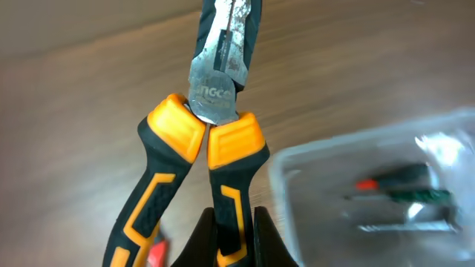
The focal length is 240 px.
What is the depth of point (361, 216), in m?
0.321
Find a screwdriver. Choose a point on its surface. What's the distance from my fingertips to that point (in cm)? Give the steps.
Where the fingertips would meet: pixel (235, 219), depth ≈ 9.5 cm
Screwdriver: pixel (403, 175), depth ≈ 33.2 cm
Forward = object depth − fingertip depth = 33.2 − 9.5 = 23.7 cm
Right of the fingertips ≈ 23.1 cm
Down from the fingertips ≈ 2.4 cm
Straight-line distance = √(forward² + right² + down²) = √(23.7² + 23.1² + 2.4²) = 33.2 cm
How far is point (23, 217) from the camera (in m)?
0.335
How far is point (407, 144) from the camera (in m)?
0.343
